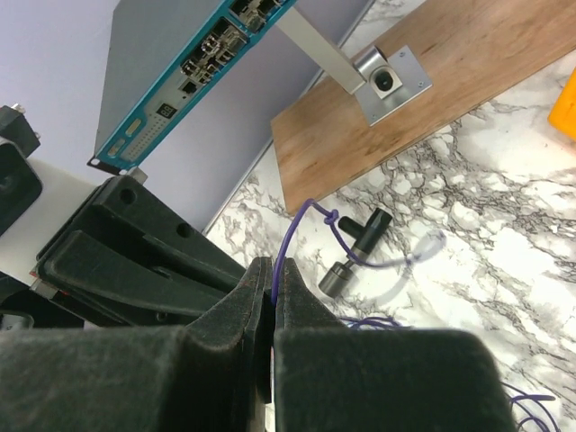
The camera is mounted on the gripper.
Question: At what distance from the camera does the surface at <345, 302> appear? Answer in a sentence.
Answer: The surface at <345, 302> lies at roughly 45.3 cm from the camera.

Question: What's the range from the camera to the surface at <34, 28>? Answer in a sentence.
Answer: The surface at <34, 28> appears at a camera distance of 46.8 cm.

Question: What's the depth of the surface at <123, 334> in this frame? Answer in a sentence.
Answer: As far as I can tell, the surface at <123, 334> is 3.4 cm from the camera.

Question: Estimate the true distance between the surface at <123, 334> and the surface at <315, 373>. Answer in a sentence.
Answer: As the crow flies, the surface at <123, 334> to the surface at <315, 373> is 1.9 cm.

